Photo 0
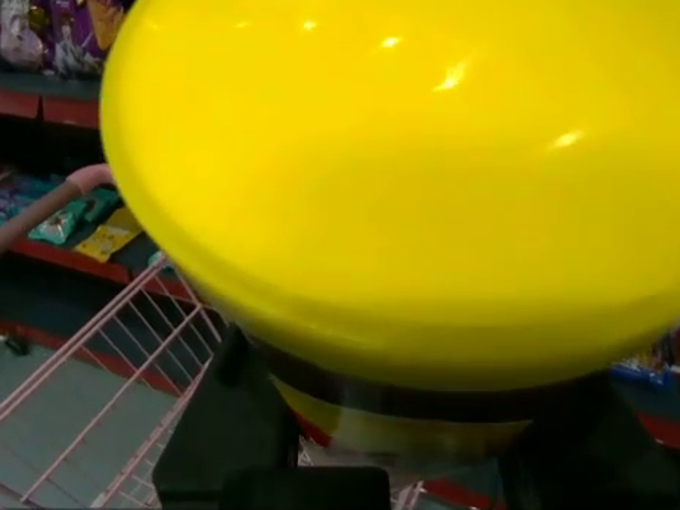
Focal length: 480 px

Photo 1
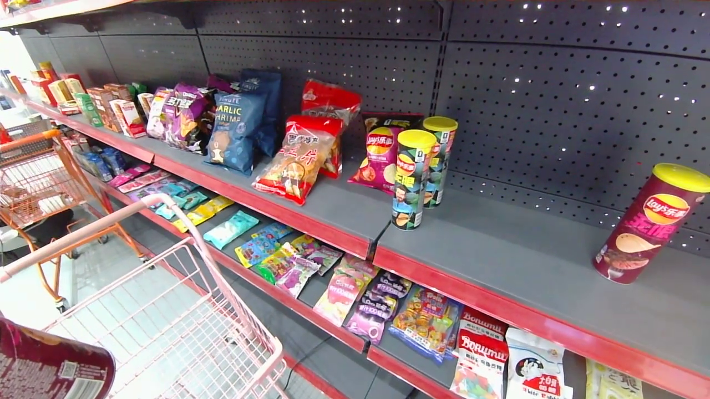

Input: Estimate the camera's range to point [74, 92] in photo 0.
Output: around 82.3 centimeters
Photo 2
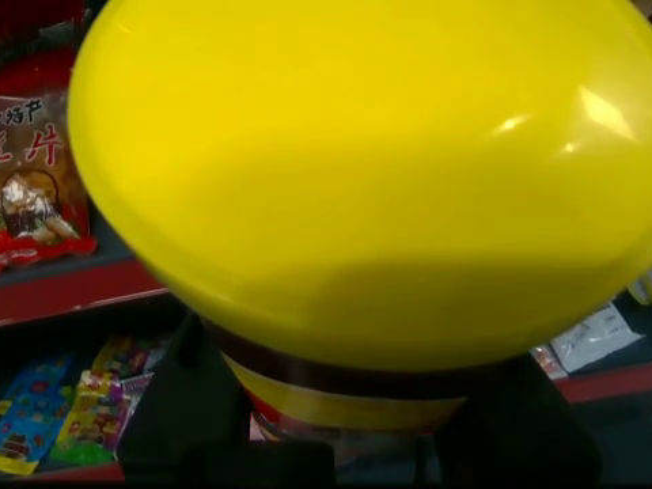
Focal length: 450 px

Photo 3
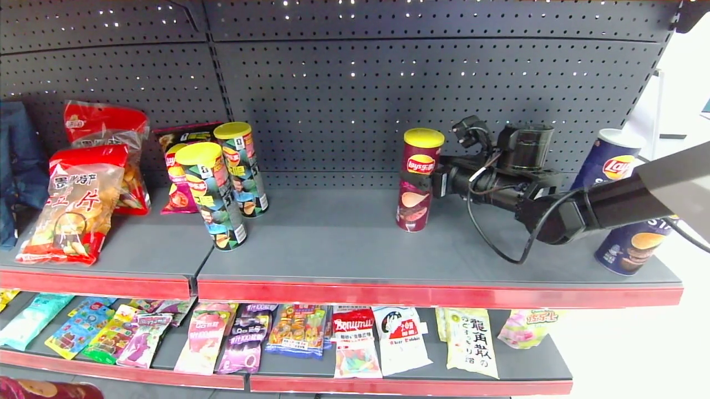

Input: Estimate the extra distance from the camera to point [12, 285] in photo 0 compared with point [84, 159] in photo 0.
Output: around 28.2 centimeters
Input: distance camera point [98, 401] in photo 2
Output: around 74.1 centimeters
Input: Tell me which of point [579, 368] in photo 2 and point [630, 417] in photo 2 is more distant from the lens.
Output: point [630, 417] in photo 2
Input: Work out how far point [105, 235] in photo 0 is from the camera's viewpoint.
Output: around 114.5 centimeters
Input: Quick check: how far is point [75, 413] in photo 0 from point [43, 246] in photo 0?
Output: around 55.4 centimeters
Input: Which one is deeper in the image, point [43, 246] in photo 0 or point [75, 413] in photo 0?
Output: point [75, 413] in photo 0
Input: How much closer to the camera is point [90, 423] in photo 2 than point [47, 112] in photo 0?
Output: 10.7 centimeters
